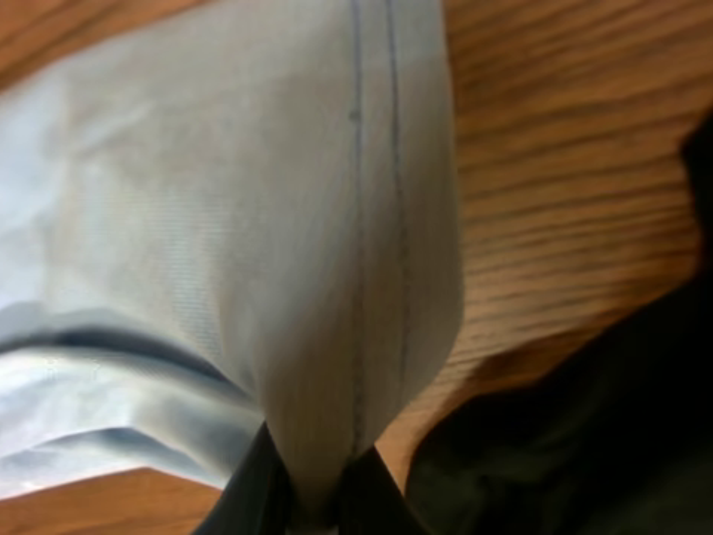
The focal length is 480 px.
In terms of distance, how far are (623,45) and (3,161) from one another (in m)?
0.195

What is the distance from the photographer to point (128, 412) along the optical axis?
0.197 metres

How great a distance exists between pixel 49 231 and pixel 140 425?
0.090m

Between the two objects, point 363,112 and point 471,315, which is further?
point 471,315

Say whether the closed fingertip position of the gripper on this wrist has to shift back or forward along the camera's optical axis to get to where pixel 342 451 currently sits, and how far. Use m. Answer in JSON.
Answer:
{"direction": "back", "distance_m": 0.019}

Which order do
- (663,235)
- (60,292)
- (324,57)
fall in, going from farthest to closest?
(60,292) → (663,235) → (324,57)

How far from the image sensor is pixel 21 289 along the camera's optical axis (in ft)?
0.589

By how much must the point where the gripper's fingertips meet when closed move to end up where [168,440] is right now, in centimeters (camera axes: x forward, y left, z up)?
(10.6, 7.1, -4.0)

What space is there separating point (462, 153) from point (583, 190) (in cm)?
3.8

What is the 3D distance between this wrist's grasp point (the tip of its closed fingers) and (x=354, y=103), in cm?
9.3

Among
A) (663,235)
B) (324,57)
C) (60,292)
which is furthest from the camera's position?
(60,292)

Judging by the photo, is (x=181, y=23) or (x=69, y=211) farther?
(x=69, y=211)

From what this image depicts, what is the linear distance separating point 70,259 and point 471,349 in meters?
0.153

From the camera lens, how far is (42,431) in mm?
212

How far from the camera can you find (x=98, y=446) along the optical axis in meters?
0.215

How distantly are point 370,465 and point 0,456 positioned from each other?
0.819 ft

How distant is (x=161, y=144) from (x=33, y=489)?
222 mm

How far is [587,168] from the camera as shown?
0.149 m

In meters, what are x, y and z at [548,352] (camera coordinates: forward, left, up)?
(0.181, -0.069, -0.031)

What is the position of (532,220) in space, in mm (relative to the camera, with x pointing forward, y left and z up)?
(158, -55, 15)

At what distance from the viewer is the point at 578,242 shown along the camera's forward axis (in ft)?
0.526

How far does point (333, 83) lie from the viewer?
0.448 ft

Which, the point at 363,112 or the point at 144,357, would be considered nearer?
the point at 363,112

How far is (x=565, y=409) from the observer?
0.172 m

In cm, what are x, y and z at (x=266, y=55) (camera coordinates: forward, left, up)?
(13.3, 2.5, 6.0)

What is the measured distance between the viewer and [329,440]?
0.261ft

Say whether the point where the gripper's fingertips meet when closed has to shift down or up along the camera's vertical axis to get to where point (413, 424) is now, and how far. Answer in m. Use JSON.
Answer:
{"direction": "down", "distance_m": 0.031}
